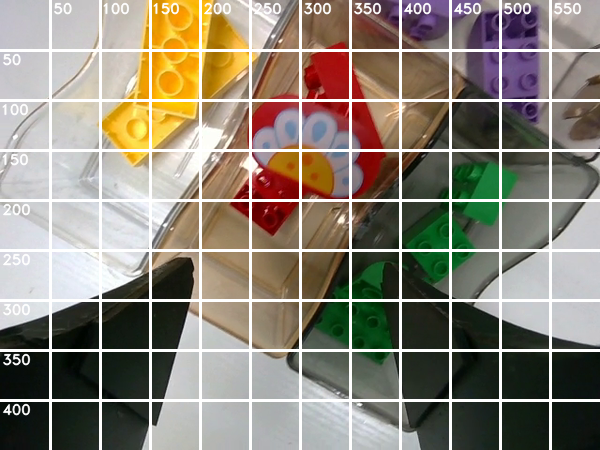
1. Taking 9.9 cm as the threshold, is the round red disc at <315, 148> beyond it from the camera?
yes
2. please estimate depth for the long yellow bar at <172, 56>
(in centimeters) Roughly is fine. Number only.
19
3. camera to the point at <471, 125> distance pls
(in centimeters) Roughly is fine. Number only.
20
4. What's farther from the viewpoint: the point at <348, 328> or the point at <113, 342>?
point at <348, 328>
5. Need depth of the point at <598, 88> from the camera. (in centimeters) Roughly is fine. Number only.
19
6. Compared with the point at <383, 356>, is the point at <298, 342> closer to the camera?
yes
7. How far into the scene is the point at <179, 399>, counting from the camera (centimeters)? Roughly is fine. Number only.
26
